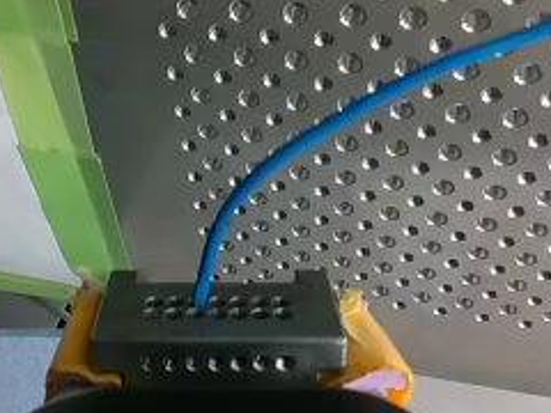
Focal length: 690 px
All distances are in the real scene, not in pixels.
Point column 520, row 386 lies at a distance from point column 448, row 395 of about 48 millimeters.
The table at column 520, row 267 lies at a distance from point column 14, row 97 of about 244 millimeters.
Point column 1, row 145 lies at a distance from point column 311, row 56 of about 171 millimeters.
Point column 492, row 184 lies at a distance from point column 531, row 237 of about 36 millimeters.
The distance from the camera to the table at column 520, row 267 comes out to 328 millimeters.
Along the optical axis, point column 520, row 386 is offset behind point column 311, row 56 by 141 millimeters.
